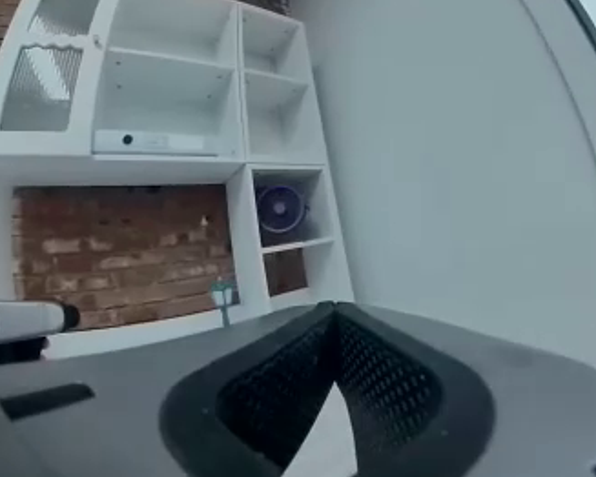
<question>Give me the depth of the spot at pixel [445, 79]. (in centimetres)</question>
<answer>63.2</answer>
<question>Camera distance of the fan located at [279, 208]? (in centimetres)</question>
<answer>84.4</answer>
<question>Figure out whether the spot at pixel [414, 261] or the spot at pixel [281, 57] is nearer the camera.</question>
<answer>spot at pixel [414, 261]</answer>
